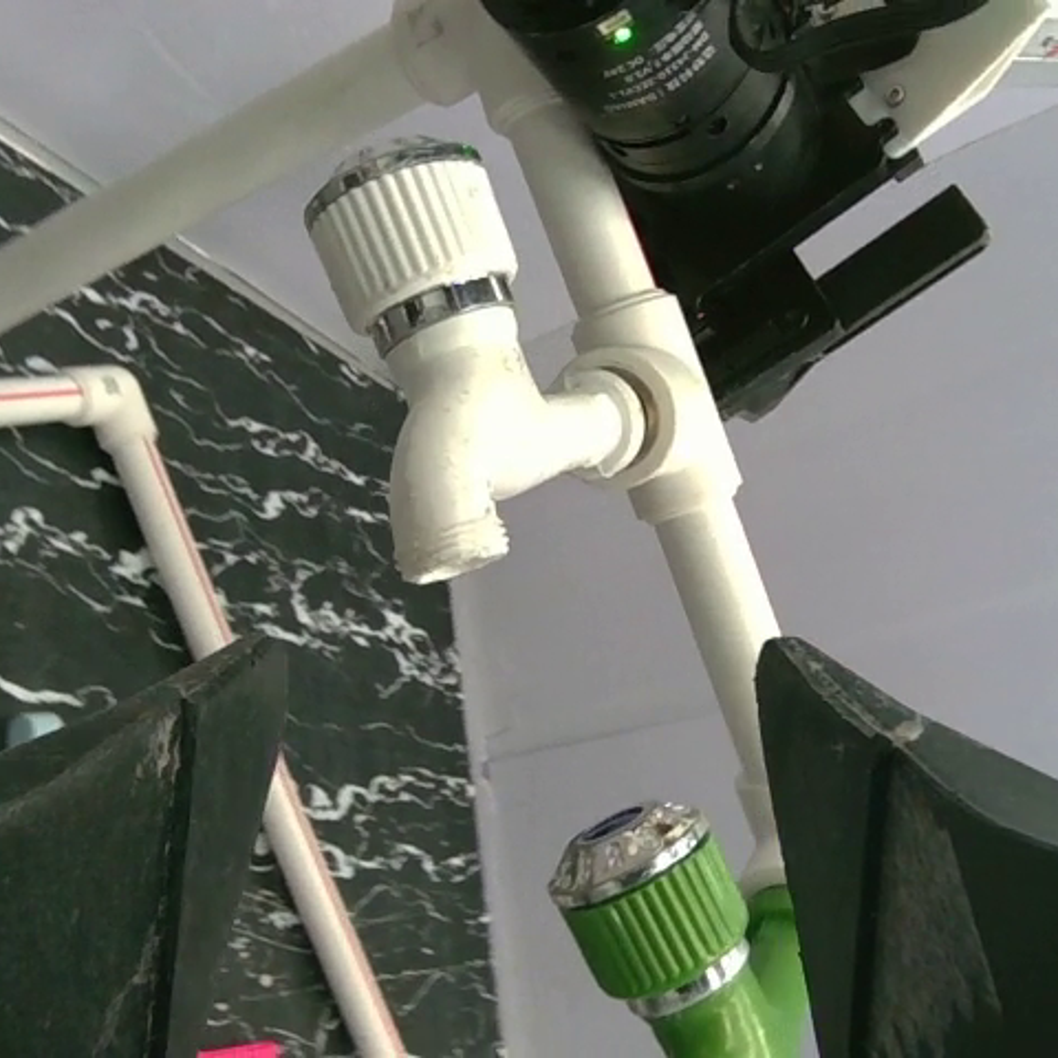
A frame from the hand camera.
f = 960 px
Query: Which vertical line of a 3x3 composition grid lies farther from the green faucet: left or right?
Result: Left.
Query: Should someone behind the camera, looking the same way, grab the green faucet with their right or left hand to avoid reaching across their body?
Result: Right.
